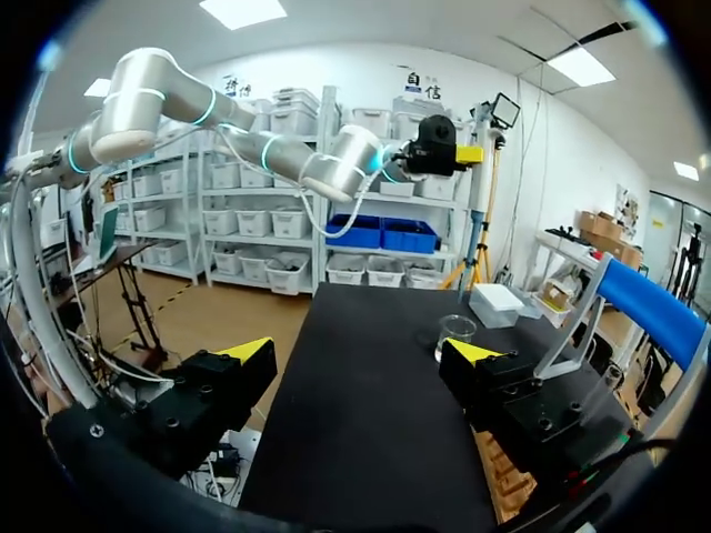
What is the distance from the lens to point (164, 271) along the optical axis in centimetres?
201.3

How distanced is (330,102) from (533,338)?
1.829m

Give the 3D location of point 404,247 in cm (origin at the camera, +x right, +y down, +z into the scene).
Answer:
(33.5, -9.3, 174.2)

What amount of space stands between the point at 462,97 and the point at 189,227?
304.1 cm

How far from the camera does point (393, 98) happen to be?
1.878 meters

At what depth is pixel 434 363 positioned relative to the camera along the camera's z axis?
402mm

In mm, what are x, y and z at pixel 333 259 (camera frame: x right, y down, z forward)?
(-245, -1, 2161)

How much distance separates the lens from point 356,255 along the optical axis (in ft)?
7.240

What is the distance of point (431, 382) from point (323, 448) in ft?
0.705

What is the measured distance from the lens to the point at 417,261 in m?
2.317

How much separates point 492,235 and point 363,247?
4.984ft

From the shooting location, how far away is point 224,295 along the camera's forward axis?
6.266ft

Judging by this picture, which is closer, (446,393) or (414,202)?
(446,393)

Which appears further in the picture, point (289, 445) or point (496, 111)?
point (496, 111)

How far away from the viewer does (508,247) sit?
2.309 m

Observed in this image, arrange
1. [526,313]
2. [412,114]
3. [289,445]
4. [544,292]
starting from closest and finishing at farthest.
[289,445] → [526,313] → [412,114] → [544,292]

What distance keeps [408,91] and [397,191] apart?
1.202 meters

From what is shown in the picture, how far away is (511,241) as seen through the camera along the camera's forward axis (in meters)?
2.261

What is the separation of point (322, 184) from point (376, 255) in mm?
1752

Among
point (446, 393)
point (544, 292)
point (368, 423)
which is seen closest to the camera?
point (368, 423)

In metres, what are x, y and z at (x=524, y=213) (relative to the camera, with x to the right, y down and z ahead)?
(1.897, -0.526, 2.181)

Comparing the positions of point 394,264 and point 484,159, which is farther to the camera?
point 394,264

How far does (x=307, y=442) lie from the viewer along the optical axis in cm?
23.5
